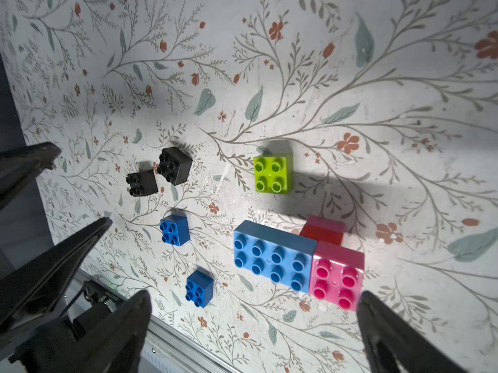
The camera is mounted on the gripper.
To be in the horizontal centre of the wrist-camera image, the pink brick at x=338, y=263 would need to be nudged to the left.
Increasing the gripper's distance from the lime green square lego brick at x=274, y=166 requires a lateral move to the left.
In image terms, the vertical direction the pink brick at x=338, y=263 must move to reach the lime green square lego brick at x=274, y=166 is up.
